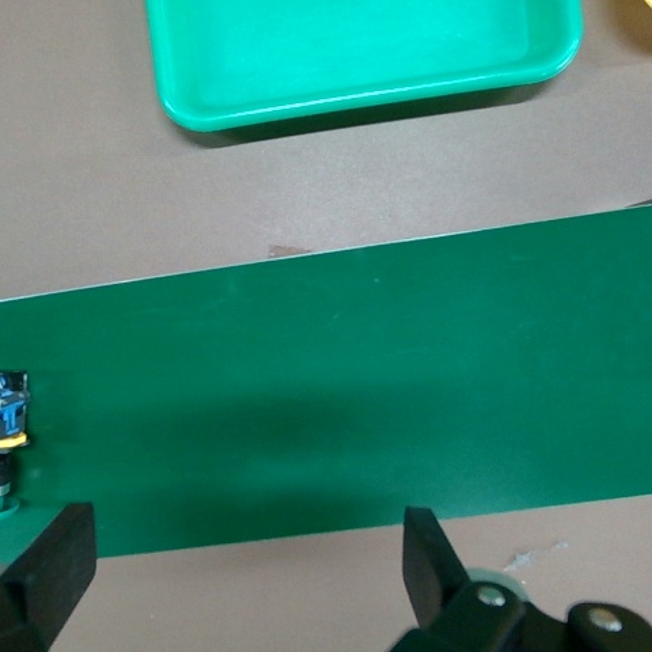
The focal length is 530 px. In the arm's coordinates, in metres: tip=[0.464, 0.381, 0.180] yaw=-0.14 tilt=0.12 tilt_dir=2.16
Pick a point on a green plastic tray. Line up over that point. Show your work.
Green plastic tray: at (238, 61)
Where the gripper would land: (284, 434)
Error right in the image ≈ -0.032 m
Error up in the image ≈ 0.228 m
Image right, in the arm's axes = (cos(yaw), sin(yaw)) = (cos(-0.14), sin(-0.14)) = (0.990, -0.140)
Image up, in the arm's axes = (-sin(yaw), cos(yaw)) = (0.140, 0.990)
Move = error right · image right + error up · image up = -0.032 · (0.990, -0.140) + 0.228 · (0.140, 0.990) = (0.000, 0.230) m
Goal = tip + move = (0.464, 0.381) + (0.000, 0.230) = (0.464, 0.611) m
Length of the move = √(0.000² + 0.230²) = 0.230 m
Lined up already (within 0.02 m)? 0.230 ≥ 0.02, so no
